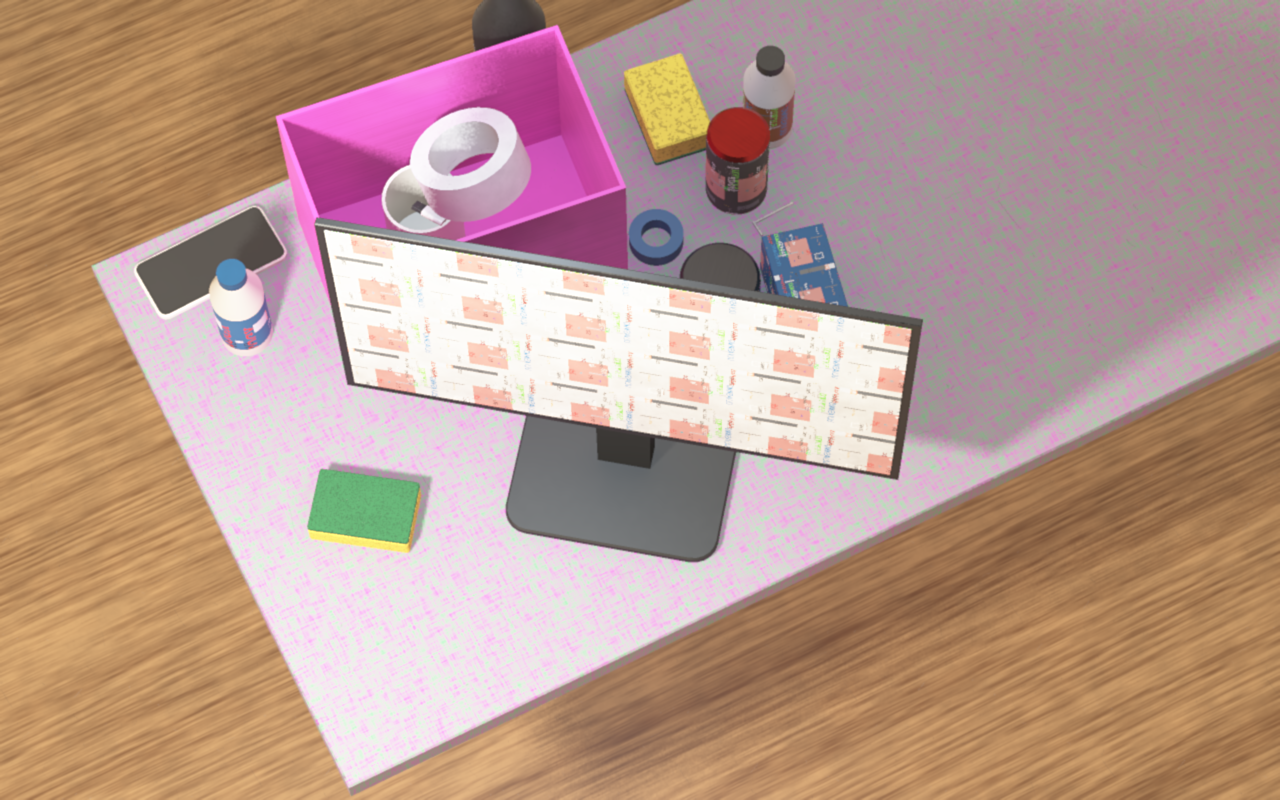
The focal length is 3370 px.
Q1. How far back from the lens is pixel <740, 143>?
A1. 3.47 m, roughly.

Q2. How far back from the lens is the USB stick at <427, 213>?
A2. 3.45 m, roughly.

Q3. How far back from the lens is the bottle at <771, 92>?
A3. 3.51 m, roughly.

